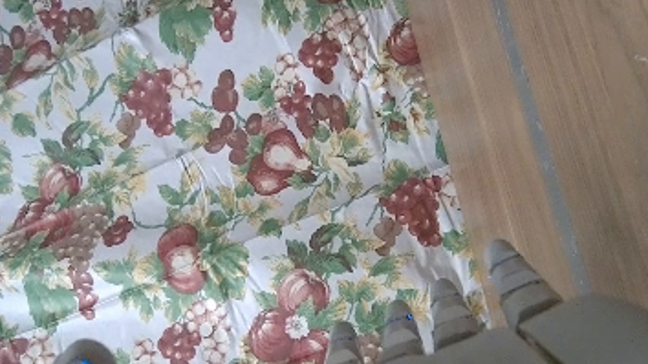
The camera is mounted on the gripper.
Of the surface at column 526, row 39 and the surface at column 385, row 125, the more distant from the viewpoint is the surface at column 385, row 125.
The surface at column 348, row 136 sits 58.9 cm from the camera.
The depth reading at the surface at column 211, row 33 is 62.8 cm.
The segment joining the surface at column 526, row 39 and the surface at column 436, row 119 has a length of 32.3 cm.
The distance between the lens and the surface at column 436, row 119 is 58.7 cm.
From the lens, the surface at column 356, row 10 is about 60.9 cm away.
